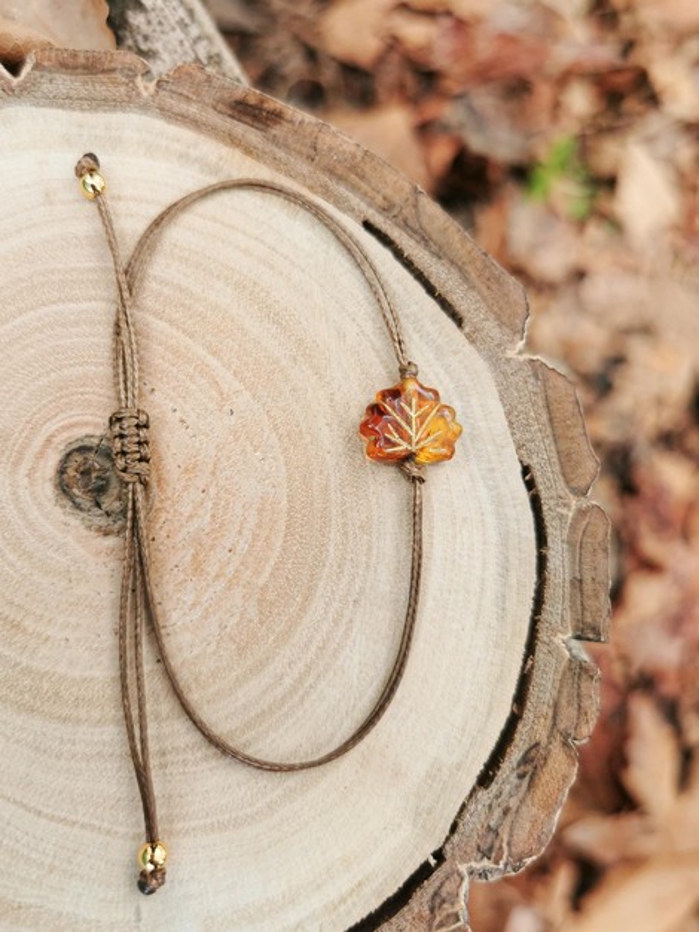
From the lens, the macrame knot at (131, 445) is about 17 centimetres away.
The leaf bracelet is approximately 4 centimetres in width.
By real-world size, the winner out of the leaf bracelet and the wood knot at (92, 483) is the leaf bracelet.
